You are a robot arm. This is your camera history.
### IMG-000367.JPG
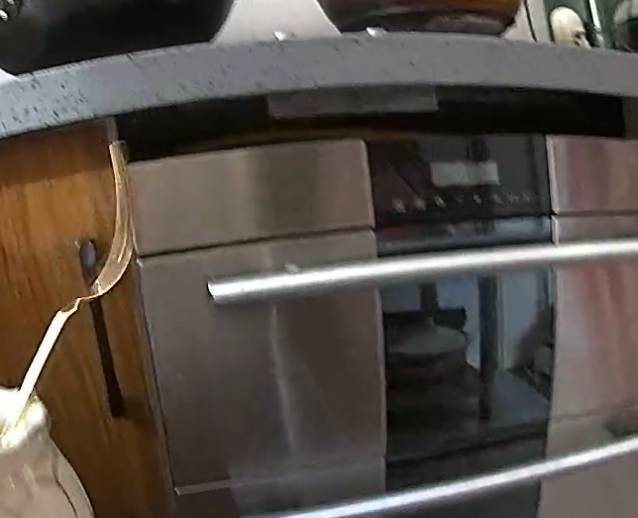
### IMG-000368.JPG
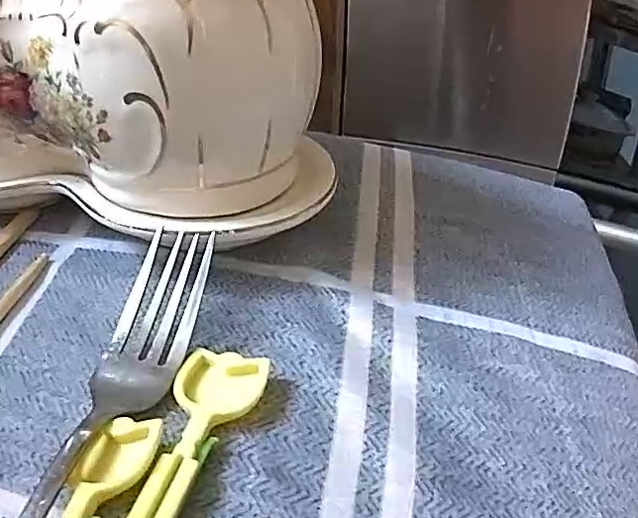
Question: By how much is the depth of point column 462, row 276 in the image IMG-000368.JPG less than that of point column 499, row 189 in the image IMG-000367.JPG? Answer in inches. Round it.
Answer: 13

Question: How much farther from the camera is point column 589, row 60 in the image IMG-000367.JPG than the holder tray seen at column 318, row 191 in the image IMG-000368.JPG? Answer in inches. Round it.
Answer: 12

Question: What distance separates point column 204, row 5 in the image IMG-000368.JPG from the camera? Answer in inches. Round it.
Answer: 6

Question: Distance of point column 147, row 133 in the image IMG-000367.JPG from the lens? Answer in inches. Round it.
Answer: 19

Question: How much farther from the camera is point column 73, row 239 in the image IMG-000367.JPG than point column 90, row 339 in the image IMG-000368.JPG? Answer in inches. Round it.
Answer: 11

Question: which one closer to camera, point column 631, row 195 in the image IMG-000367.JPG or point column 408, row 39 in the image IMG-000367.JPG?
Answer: point column 408, row 39 in the image IMG-000367.JPG

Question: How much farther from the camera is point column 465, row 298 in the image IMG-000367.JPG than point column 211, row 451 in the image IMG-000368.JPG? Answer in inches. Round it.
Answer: 16

